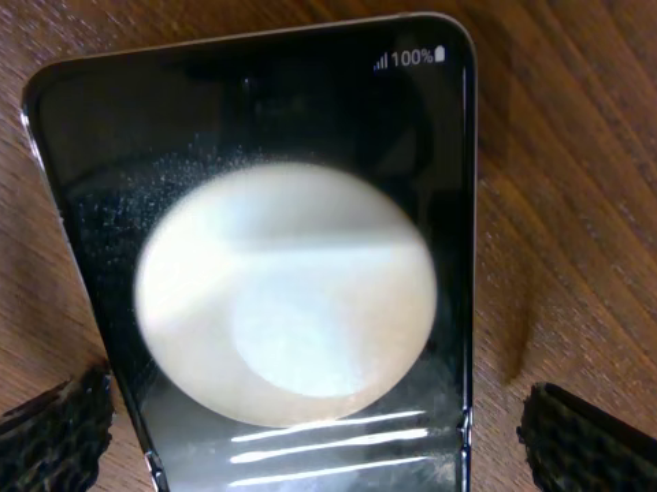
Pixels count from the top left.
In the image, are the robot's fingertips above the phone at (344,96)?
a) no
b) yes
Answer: a) no
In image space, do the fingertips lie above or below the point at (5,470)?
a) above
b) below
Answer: a) above
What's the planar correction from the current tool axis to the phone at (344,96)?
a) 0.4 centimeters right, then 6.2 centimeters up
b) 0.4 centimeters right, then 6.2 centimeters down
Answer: a) 0.4 centimeters right, then 6.2 centimeters up
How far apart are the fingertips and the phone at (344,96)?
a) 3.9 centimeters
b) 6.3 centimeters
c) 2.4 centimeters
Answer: b) 6.3 centimeters
